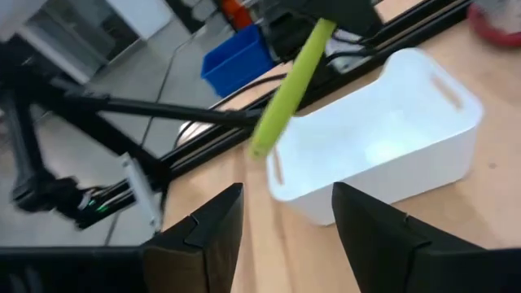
In this image, the white tray at (391, 163) sits on the gripper's right.
Aligning the claw with the green spatula at (290, 81) in the tool frame takes 0.3 inches right and 1.4 inches up.
For the fingertips to be even with the green spatula at (290, 81), the arm must advance 3.1 inches.
The approach depth from the fingertips to the white tray at (391, 163) is about 4.2 inches.
